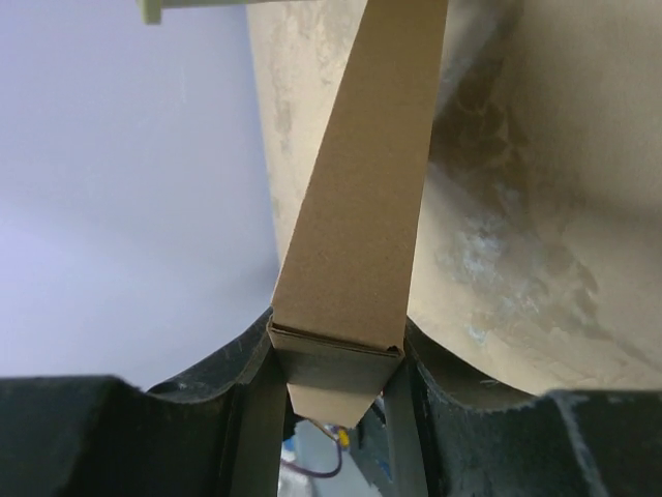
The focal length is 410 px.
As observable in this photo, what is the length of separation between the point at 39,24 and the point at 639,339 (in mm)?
799

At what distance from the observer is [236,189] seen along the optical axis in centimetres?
75.8

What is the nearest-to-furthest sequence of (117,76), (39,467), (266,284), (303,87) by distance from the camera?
(39,467), (303,87), (117,76), (266,284)

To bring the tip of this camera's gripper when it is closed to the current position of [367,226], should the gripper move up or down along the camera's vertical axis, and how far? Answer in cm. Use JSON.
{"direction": "up", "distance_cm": 2.6}

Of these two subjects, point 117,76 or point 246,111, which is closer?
point 117,76

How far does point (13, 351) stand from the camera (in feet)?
2.262

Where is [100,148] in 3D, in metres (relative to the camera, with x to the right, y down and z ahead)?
(-0.391, -0.174, 0.660)

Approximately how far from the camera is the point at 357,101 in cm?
13.5

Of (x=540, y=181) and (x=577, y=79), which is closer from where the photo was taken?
(x=577, y=79)

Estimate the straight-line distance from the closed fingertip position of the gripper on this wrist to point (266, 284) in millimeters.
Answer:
697

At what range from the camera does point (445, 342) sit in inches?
3.83

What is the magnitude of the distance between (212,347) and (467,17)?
0.229m

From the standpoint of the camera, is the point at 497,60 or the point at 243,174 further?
the point at 243,174

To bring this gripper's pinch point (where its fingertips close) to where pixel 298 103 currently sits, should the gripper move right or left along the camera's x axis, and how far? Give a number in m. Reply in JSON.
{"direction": "left", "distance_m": 0.050}

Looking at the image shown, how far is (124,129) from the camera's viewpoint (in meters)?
0.666

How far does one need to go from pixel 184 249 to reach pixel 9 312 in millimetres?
296

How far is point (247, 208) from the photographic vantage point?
774 millimetres

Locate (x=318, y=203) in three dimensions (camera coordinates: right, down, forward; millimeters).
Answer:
(-6, -14, 115)

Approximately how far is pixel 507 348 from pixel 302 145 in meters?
0.374

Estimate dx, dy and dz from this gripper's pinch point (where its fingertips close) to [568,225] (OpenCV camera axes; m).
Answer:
(0.113, -0.032, 0.047)

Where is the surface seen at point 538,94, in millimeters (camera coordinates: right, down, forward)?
(97, -78, 196)

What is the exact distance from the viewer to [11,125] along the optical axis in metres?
0.609

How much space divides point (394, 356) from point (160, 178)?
70.6 centimetres

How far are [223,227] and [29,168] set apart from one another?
0.313 metres

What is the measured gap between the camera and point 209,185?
738 mm

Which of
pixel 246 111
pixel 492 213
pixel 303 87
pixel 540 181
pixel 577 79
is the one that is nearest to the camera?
pixel 577 79

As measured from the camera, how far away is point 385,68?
144mm
